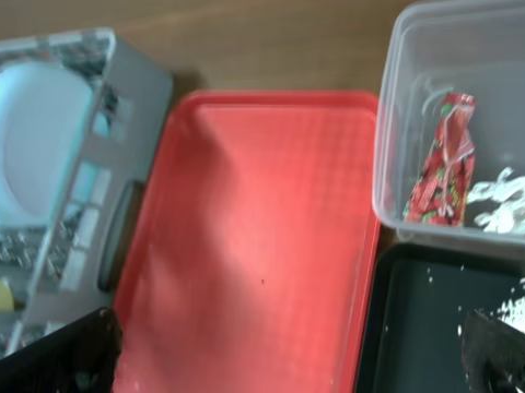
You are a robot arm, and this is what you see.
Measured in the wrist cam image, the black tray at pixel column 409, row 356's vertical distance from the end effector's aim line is 187 mm down.
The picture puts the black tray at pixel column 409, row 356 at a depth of 311 mm.
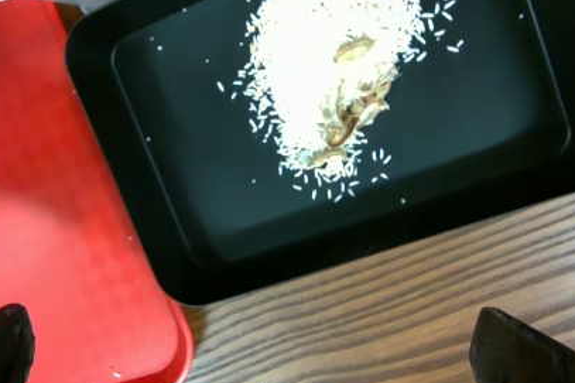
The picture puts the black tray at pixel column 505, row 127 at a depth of 268 mm.
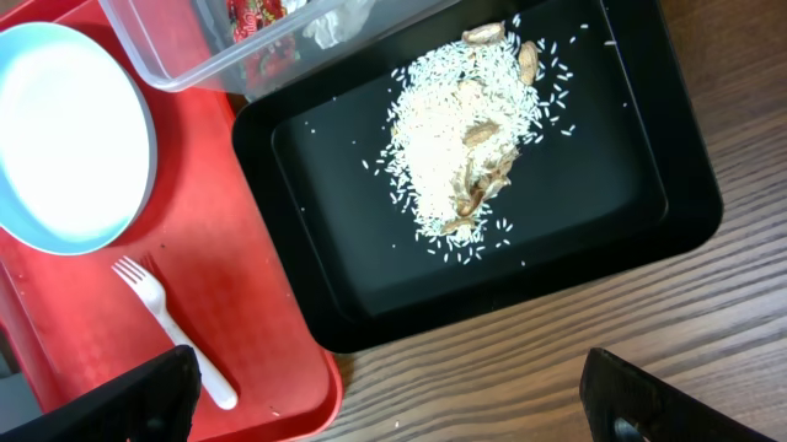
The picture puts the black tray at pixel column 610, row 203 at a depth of 270 mm.
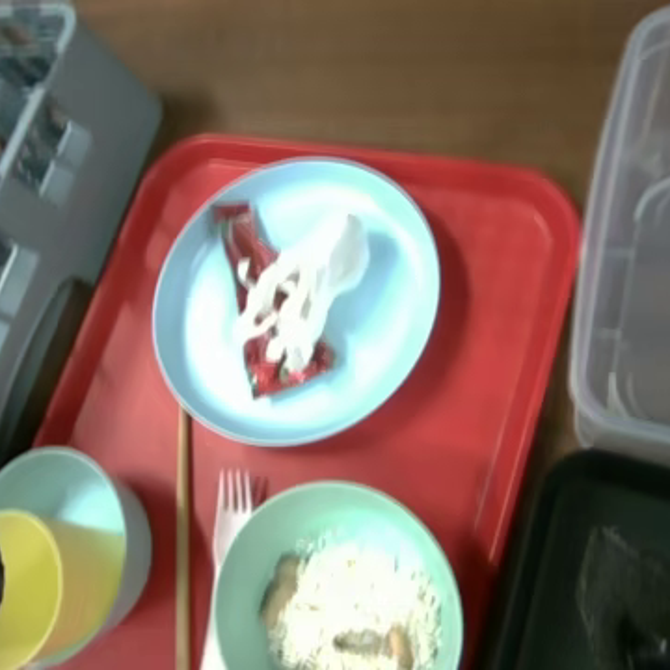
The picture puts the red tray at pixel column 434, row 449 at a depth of 329 mm.
